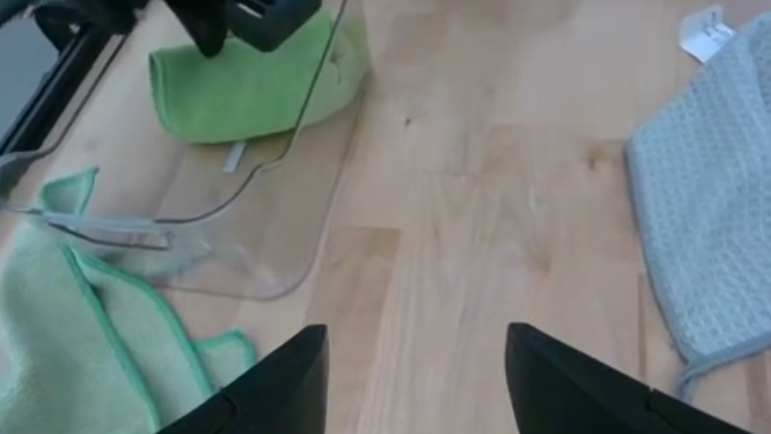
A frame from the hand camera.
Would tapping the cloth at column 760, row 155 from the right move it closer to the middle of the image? yes
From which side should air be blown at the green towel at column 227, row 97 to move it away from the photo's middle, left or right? right
